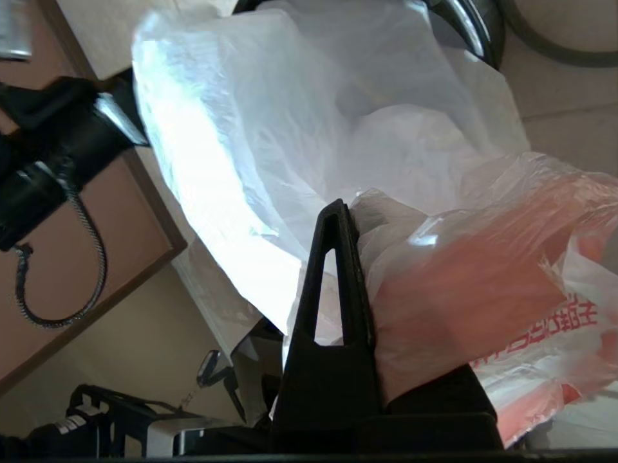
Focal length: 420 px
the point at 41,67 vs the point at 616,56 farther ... The point at 41,67.
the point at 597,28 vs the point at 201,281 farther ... The point at 201,281.
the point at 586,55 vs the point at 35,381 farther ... The point at 35,381.
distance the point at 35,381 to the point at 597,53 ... 1.06 m.
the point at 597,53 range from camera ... 0.47 m.
